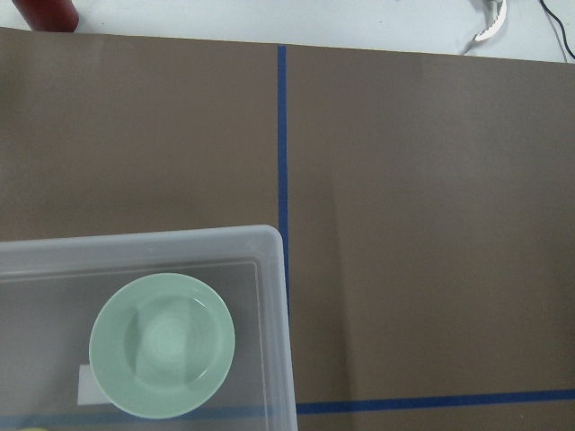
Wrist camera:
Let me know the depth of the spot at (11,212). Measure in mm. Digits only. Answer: 406
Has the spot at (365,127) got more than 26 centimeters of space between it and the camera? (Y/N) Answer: Y
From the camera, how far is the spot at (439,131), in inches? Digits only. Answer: 19.2
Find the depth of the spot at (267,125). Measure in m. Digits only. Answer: 0.462
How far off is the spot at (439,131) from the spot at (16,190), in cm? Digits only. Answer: 45.7
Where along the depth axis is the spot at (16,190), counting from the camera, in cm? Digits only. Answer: 41.2
